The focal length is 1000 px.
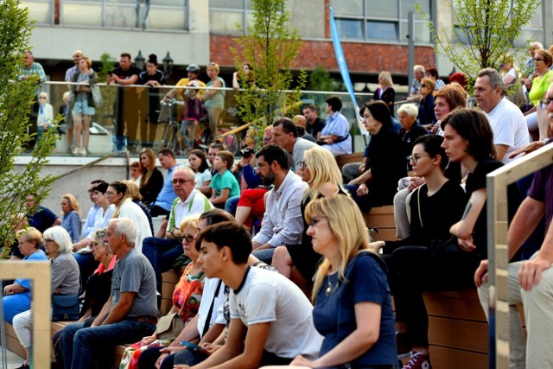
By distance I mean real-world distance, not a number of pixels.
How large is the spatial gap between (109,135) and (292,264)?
11.7m

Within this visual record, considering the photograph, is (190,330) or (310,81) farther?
(310,81)

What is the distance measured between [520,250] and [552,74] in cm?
557

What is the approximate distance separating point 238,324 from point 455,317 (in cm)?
143

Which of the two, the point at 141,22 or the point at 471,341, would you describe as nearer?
the point at 471,341

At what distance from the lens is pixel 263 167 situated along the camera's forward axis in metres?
8.83

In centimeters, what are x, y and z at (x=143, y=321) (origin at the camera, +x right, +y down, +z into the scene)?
(-125, 128, 939)

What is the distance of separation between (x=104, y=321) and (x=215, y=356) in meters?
3.31

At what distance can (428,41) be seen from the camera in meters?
35.2

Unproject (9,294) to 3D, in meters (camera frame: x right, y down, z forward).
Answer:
(-1.70, 0.70, 6.36)

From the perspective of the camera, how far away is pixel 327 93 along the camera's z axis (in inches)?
745

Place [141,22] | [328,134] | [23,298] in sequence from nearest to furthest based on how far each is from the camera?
1. [23,298]
2. [328,134]
3. [141,22]

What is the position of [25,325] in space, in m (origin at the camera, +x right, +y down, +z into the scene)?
(-1.24, 0.70, 4.96)

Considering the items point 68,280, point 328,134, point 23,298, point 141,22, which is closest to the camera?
point 23,298

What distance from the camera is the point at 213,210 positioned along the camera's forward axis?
7746 millimetres

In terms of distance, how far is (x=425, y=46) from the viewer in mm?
34969

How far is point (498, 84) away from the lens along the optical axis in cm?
833

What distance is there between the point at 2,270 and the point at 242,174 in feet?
29.0

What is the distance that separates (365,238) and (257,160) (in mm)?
3906

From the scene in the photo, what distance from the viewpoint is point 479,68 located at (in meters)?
11.8

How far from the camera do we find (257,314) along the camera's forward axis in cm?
590

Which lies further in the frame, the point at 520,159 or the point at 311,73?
the point at 311,73

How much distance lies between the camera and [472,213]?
596 cm
